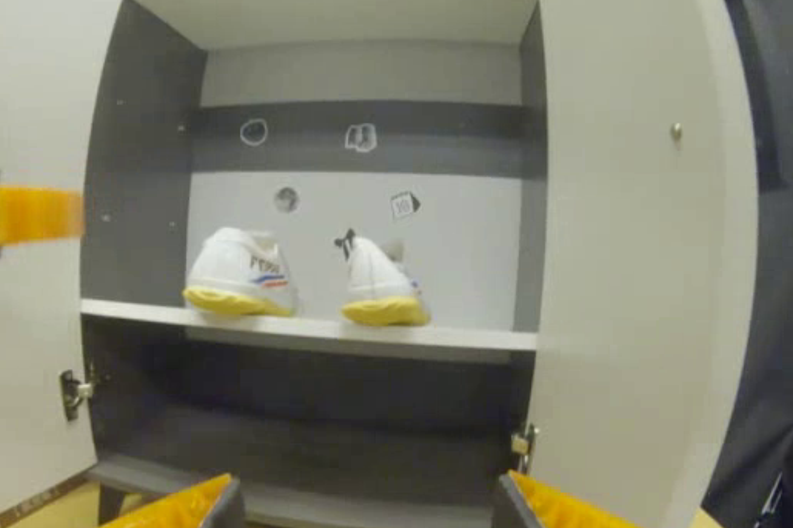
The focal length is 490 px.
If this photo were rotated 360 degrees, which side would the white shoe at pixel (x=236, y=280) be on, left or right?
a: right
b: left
b
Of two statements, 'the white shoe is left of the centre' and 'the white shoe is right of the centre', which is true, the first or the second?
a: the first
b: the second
a
